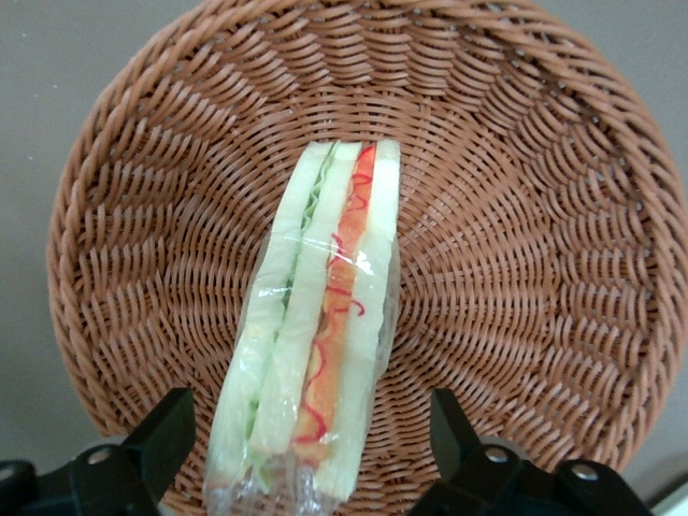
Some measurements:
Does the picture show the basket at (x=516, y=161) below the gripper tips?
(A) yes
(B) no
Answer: B
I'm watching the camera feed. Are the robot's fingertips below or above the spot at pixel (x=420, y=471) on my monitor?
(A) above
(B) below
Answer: A
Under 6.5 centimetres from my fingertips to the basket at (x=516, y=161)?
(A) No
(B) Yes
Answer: A
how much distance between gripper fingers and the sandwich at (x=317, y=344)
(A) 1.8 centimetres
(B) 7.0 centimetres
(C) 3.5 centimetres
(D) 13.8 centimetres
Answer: C
